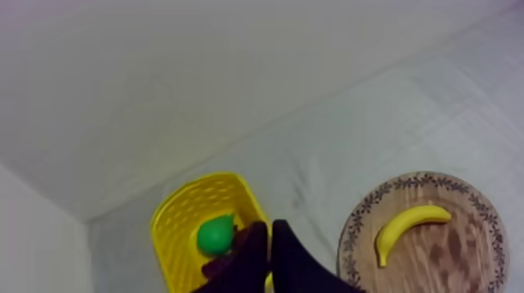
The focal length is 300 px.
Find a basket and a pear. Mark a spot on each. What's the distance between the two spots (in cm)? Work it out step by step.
Basket: at (180, 223), depth ≈ 54.0 cm
Pear: at (215, 234), depth ≈ 53.8 cm
Offset across the image ≈ 7.0 cm
Depth offset = 54.0 − 53.8 = 0.2 cm
Distance = √(offset across the image² + depth offset²) = √(7.0² + 0.2²) = 7.0 cm
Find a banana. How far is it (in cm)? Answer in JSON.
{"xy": [401, 223], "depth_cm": 47.6}
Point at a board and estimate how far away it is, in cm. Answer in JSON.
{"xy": [460, 252], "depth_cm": 42.2}
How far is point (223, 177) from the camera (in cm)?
54.5
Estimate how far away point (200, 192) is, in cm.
54.7
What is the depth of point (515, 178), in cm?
45.1
